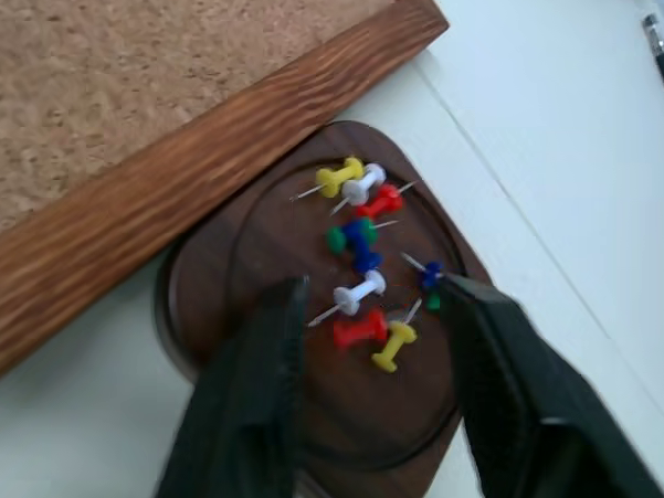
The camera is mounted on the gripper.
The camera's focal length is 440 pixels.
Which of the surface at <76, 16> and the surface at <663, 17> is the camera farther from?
The surface at <663, 17> is further.
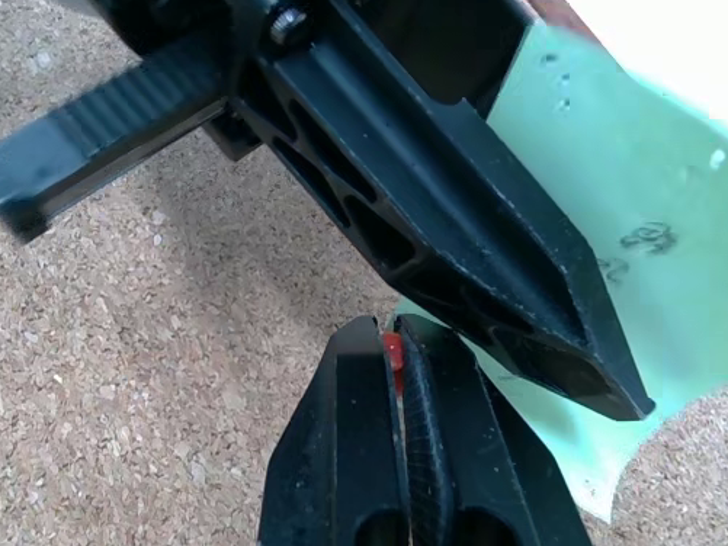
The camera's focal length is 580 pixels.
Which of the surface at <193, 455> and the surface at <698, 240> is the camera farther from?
The surface at <193, 455> is further.
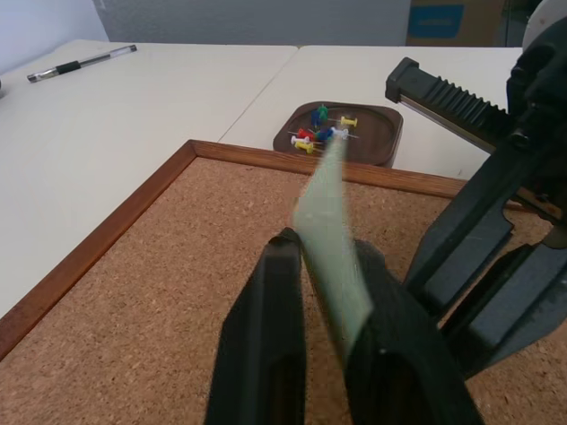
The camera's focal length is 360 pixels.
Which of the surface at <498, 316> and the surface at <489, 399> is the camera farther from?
The surface at <489, 399> is further.
